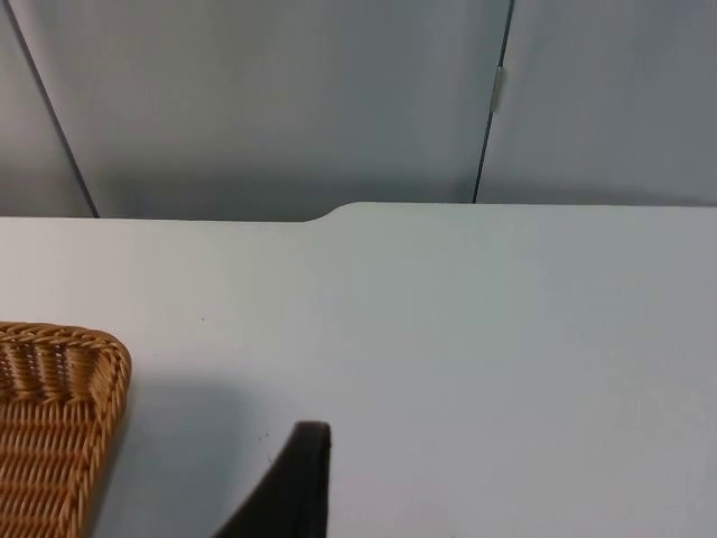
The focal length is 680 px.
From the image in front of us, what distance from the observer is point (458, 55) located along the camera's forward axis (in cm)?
56.5

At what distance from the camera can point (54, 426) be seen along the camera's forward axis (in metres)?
0.484

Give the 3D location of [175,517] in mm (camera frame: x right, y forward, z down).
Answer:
(-121, 458, 152)

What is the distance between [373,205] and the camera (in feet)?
2.169

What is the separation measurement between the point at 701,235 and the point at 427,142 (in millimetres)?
268

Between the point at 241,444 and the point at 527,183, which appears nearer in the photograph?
the point at 241,444

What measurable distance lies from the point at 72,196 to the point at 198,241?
16.7cm

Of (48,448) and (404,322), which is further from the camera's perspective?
(404,322)

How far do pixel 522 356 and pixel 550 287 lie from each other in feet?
0.270

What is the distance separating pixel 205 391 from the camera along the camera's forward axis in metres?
0.522

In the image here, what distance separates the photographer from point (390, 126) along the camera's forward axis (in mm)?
620

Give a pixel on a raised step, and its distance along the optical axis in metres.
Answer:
(336, 212), 0.655 metres

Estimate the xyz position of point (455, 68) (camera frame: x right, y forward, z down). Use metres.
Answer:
(0.082, 0.574, -0.184)

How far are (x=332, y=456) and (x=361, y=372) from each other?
0.074 meters

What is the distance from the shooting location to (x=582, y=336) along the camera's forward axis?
1.825 feet

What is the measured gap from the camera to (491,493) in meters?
0.466

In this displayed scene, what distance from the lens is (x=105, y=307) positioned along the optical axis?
57.8 centimetres
